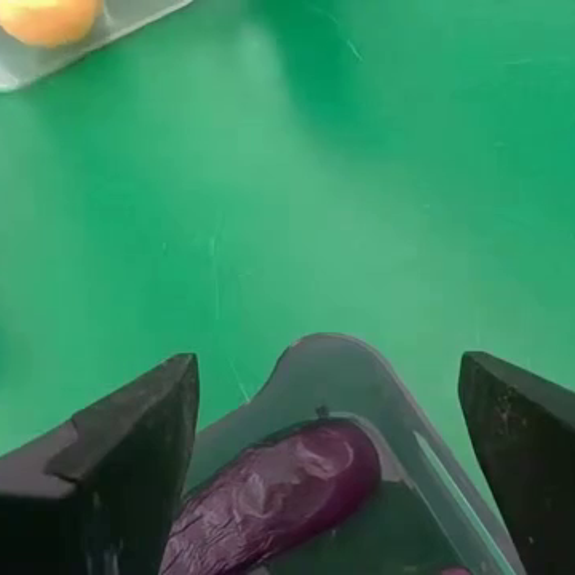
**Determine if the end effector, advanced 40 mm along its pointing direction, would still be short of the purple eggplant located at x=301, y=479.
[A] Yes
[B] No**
[A] Yes

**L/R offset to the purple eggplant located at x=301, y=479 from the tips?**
Left 8 mm

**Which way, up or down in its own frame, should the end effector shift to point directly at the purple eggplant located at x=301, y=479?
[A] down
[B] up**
[A] down

